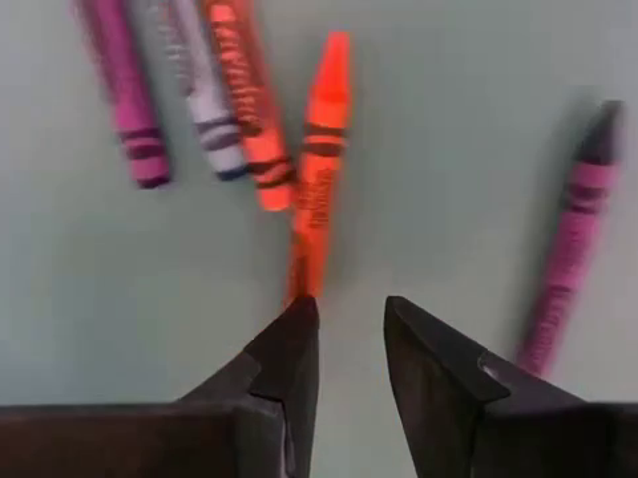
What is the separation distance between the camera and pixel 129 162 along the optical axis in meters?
0.11

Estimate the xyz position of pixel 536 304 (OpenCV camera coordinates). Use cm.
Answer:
(7.7, 2.3, 15.3)

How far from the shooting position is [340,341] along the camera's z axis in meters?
0.15

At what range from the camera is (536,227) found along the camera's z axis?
14.3 cm

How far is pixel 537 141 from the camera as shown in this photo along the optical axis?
131 millimetres

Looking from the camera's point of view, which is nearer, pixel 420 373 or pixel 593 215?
pixel 420 373

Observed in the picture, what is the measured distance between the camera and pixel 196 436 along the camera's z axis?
3.5 centimetres

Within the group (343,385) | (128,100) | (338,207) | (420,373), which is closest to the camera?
(420,373)

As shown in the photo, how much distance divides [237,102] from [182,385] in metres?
0.10

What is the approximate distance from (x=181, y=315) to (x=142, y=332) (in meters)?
0.01

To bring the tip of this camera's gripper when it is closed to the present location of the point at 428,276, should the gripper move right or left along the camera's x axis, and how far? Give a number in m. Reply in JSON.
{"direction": "right", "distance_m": 0.029}

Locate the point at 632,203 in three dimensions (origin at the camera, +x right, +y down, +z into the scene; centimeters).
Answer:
(10.4, -1.2, 14.4)

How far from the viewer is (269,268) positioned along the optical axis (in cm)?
13.9

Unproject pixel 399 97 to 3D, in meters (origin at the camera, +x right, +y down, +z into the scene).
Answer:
(0.023, -0.040, 0.122)

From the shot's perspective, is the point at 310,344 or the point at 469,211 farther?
the point at 469,211

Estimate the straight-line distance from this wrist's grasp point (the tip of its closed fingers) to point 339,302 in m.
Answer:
0.04

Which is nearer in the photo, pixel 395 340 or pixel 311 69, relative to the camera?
pixel 395 340

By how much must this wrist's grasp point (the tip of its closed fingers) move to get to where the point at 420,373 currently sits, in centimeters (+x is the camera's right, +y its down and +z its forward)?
(1.1, 0.5, -3.1)

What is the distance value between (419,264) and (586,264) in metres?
0.06

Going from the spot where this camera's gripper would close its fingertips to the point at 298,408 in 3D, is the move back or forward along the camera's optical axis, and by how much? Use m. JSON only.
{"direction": "back", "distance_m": 0.039}

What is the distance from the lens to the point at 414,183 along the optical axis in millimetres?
133

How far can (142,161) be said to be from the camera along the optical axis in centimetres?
11.3

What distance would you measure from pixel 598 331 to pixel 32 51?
0.21m

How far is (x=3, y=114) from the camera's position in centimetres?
11.3

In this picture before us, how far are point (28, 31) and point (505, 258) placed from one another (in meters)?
0.15

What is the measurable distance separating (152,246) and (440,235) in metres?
0.09

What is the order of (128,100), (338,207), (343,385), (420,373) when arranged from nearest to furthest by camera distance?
(420,373)
(128,100)
(338,207)
(343,385)
